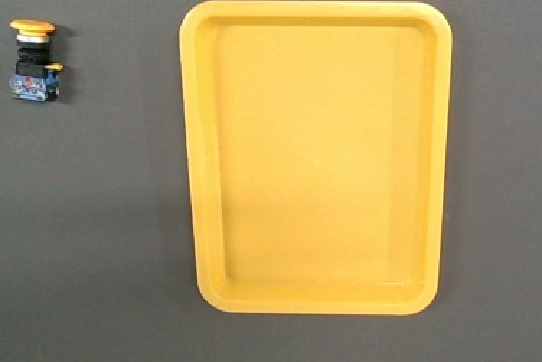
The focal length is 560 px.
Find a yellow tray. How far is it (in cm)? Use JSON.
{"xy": [314, 100], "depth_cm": 58.5}
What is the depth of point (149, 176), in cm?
61.7
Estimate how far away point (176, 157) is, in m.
0.609
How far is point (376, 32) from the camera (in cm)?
56.4
